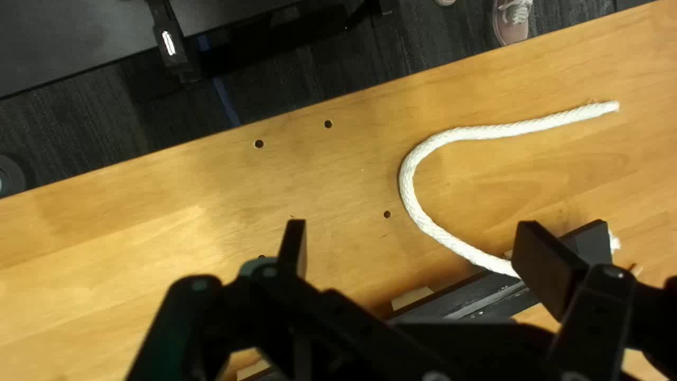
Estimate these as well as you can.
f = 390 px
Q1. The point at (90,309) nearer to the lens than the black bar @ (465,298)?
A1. Yes

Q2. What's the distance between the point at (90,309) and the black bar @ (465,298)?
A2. 43.6 centimeters

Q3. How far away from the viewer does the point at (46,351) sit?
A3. 42.2 centimeters

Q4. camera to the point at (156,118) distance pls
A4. 112.0 centimeters

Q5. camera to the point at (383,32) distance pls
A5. 124.3 centimeters

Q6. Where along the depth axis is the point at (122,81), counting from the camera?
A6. 107.8 centimeters

